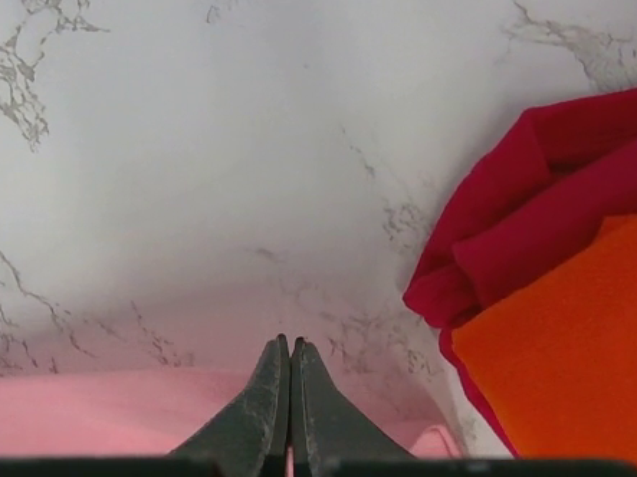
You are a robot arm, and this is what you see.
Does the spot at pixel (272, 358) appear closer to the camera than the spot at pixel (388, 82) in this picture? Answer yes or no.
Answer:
Yes.
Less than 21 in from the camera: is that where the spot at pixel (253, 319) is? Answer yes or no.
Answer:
Yes.
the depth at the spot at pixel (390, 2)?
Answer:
Roughly 8.0 in.
